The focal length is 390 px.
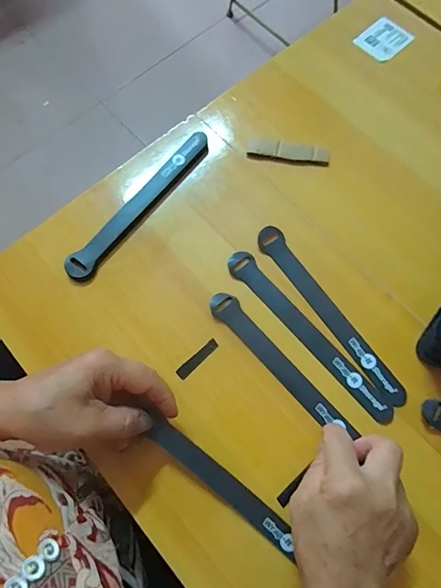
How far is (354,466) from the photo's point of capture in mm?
261

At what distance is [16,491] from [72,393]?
0.063 metres

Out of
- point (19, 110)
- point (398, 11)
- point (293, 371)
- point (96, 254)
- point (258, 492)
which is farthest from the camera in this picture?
point (19, 110)

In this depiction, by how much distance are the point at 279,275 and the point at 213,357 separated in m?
0.102

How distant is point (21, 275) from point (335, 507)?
339 millimetres

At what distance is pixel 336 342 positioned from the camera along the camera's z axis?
0.353m

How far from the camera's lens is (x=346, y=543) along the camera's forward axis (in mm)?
241

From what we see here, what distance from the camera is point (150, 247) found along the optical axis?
0.386m

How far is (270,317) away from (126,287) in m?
0.140

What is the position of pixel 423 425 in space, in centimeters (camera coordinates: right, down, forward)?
(17.2, 11.1, 33.0)

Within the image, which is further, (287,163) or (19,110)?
(19,110)

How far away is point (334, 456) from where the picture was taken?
275 millimetres

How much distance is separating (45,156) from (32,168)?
5.5 centimetres

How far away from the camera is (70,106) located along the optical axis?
1139 millimetres

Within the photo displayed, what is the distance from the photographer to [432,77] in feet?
1.597

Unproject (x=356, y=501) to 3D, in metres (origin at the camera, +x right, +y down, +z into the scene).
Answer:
(0.085, 0.130, 0.245)

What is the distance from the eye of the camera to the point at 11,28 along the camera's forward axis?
1.295 m

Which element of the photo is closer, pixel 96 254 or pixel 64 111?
pixel 96 254

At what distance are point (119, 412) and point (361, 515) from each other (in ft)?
0.570

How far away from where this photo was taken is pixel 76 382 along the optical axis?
10.31 inches

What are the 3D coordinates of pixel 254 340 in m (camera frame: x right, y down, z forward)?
(0.031, 0.043, 0.356)

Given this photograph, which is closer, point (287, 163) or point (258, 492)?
point (258, 492)

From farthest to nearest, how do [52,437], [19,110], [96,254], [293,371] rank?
1. [19,110]
2. [96,254]
3. [293,371]
4. [52,437]
